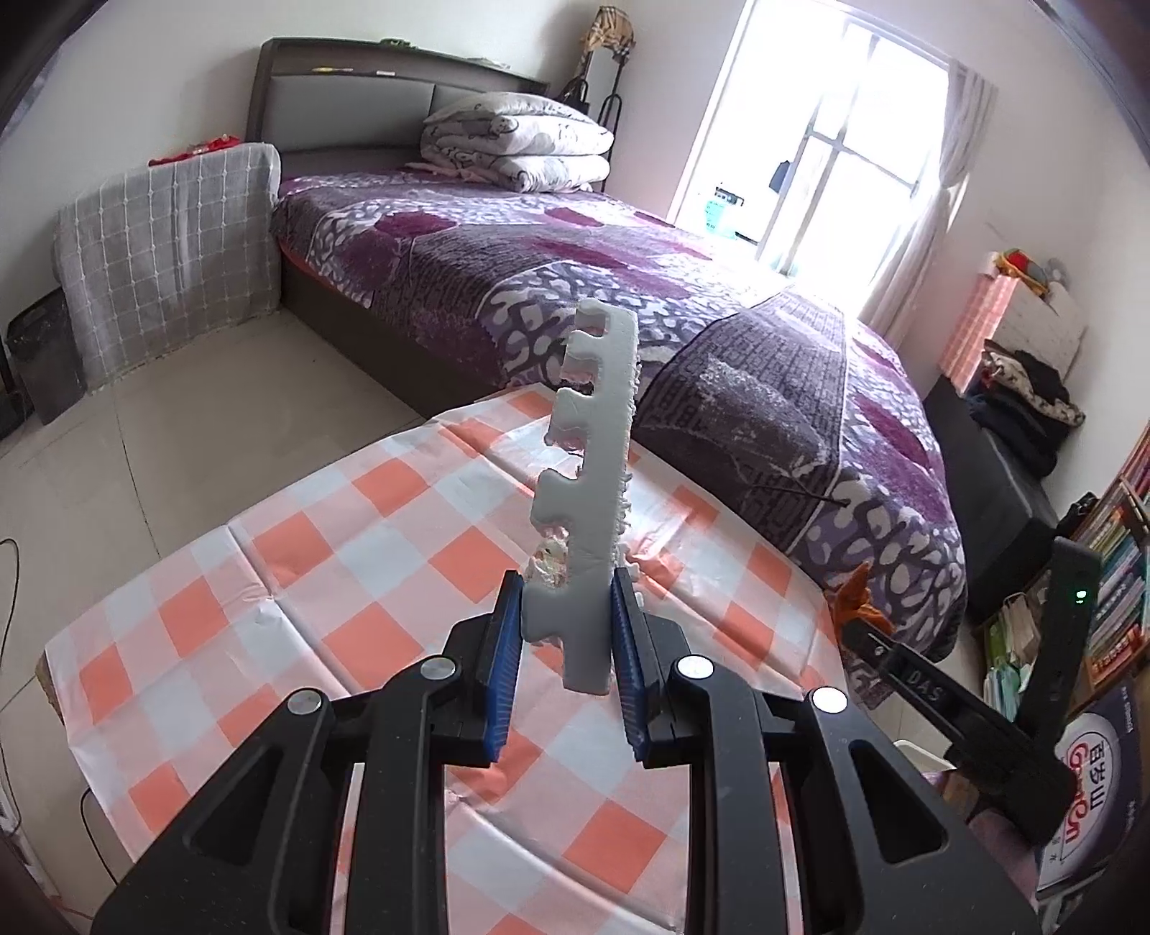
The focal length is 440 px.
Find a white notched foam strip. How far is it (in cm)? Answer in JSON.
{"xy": [573, 611], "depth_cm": 11.2}
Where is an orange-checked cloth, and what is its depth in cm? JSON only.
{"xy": [349, 576], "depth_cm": 31.8}
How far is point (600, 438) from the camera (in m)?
0.130
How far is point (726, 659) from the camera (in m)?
0.345
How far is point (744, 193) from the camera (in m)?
2.043
